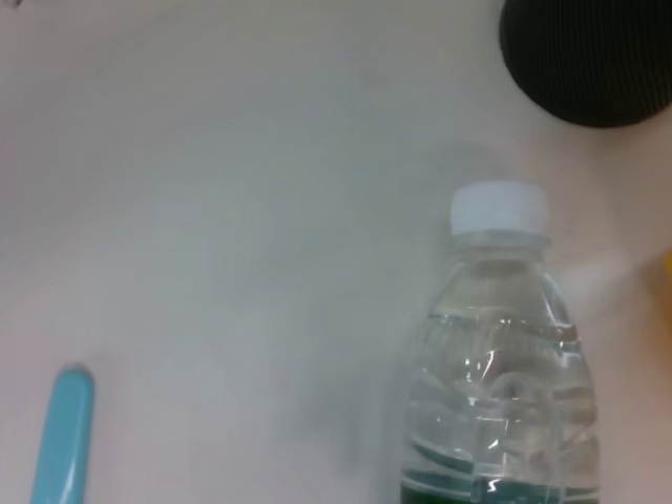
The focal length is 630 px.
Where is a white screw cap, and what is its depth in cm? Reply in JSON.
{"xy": [494, 205], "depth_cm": 23.9}
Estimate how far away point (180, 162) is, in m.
0.250
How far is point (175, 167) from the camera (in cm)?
24.9
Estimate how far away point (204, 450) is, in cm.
22.9
